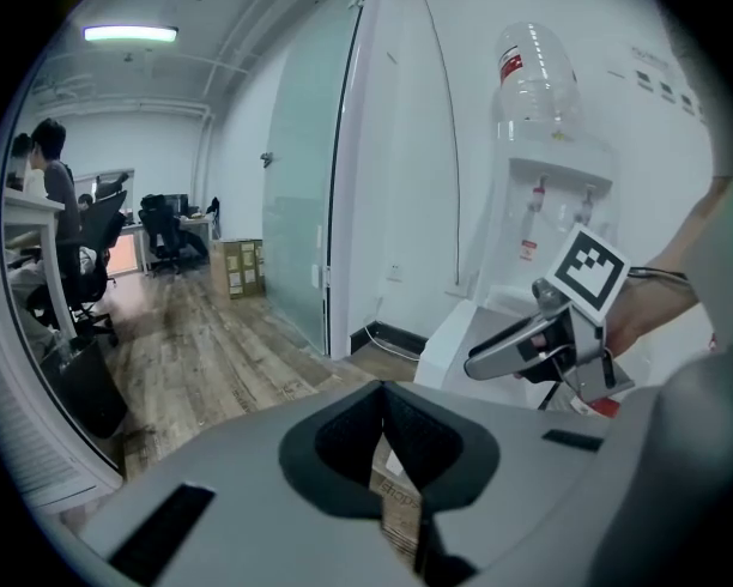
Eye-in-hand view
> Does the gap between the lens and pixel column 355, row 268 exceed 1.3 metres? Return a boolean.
false
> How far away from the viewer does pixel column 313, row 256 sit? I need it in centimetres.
about 70.7 centimetres
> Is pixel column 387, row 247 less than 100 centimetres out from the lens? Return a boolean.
true
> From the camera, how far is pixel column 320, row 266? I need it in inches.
about 26.7 inches
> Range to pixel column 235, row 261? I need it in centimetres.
about 129.4 centimetres
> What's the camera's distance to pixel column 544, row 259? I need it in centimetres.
about 30.4 centimetres
